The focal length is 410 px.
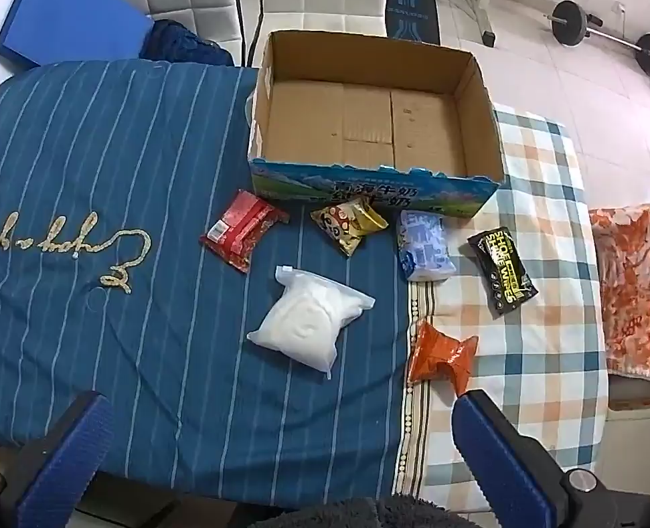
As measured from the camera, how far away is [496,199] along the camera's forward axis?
605 mm

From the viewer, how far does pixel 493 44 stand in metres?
1.754

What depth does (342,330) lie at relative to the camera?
52.5 cm

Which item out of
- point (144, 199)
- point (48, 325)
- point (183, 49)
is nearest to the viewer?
point (48, 325)

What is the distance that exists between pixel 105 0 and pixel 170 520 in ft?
4.579

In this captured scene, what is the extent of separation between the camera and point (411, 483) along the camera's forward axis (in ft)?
1.521

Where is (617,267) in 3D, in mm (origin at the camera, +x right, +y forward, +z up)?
(640, 727, -4)

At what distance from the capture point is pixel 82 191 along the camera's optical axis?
0.545 m

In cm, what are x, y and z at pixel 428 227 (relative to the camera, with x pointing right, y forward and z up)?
(14.0, 53.9, 4.9)

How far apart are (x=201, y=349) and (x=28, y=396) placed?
272 millimetres

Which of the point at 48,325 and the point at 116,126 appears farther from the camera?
the point at 116,126

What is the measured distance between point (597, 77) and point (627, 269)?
1833 millimetres

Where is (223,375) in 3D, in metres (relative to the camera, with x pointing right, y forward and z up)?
(-0.126, 0.489, -0.140)

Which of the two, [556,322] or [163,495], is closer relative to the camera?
[556,322]

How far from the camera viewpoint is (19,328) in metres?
0.468

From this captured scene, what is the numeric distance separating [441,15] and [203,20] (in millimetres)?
1392

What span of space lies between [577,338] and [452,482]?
0.287 metres

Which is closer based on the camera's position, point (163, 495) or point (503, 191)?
point (503, 191)

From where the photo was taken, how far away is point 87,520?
0.595m

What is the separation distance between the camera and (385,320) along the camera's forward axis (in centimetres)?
53.3

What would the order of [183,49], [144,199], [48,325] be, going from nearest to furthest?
[48,325] → [144,199] → [183,49]

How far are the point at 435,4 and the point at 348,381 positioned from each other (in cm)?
176.9

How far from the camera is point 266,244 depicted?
0.553 m
